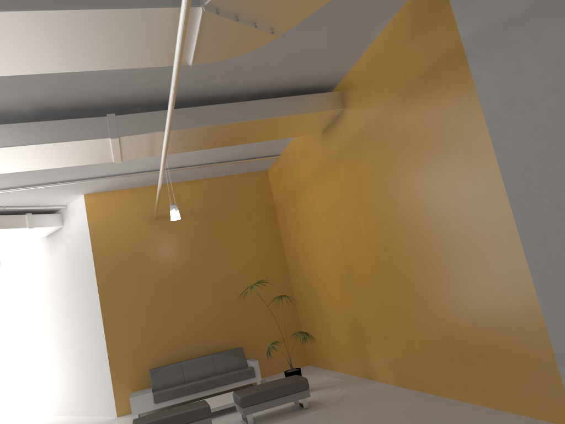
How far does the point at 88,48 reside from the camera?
4361 mm

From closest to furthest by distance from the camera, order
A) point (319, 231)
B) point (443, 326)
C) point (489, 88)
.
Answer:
point (489, 88) < point (443, 326) < point (319, 231)

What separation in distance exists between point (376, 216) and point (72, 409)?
8.31 m

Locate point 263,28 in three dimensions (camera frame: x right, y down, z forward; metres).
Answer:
(-0.18, -1.73, 4.63)

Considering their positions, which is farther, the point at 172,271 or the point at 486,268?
the point at 172,271

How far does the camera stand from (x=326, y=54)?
6331mm

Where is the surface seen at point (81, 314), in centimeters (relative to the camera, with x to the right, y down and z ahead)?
(-426, 218, 1038)

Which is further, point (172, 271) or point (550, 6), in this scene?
point (172, 271)

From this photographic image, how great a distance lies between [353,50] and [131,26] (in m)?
3.18

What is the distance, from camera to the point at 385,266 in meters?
6.86

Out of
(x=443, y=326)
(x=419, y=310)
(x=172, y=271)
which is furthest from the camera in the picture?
(x=172, y=271)

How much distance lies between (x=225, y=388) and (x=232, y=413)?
1556 mm

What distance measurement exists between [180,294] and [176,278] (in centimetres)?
35

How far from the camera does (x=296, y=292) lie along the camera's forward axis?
10826 millimetres

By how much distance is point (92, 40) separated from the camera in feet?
14.0

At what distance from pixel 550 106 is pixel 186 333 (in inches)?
319

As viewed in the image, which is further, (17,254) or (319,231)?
(17,254)

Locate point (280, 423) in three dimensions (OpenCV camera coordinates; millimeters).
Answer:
(-25, 2772, 6410)

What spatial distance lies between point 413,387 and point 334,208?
9.93 feet

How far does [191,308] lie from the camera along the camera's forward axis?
10.3 metres

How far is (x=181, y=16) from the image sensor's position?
3.63 m

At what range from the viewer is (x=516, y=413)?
483cm

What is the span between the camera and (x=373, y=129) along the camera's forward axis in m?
6.59
